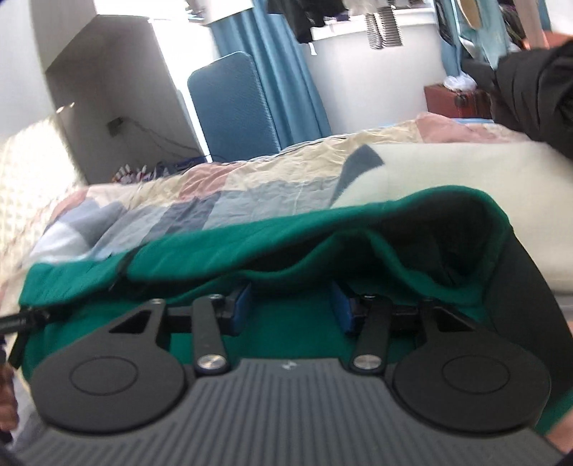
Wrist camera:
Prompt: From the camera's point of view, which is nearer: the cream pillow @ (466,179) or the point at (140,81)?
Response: The cream pillow @ (466,179).

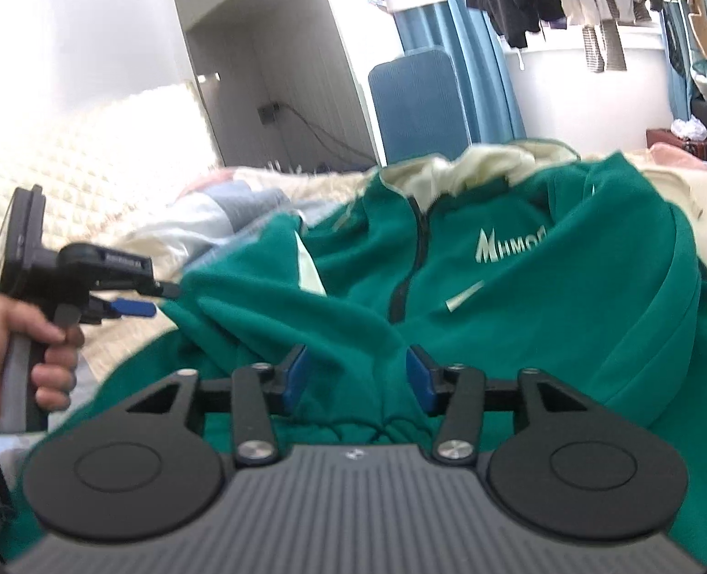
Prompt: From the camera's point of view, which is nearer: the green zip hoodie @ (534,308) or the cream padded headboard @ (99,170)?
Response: The green zip hoodie.

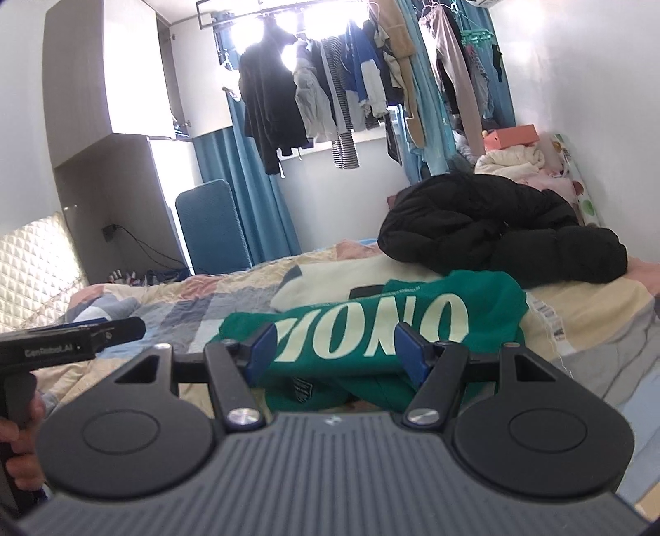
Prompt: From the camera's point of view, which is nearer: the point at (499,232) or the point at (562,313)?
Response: The point at (562,313).

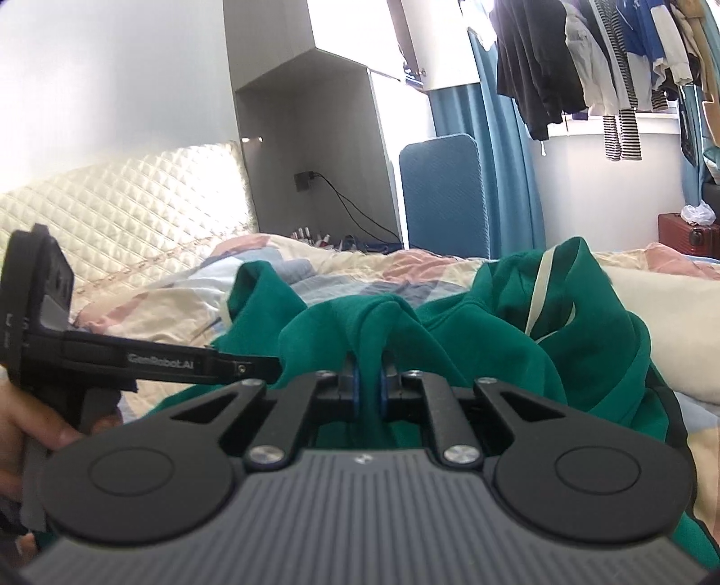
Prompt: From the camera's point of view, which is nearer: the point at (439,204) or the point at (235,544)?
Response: The point at (235,544).

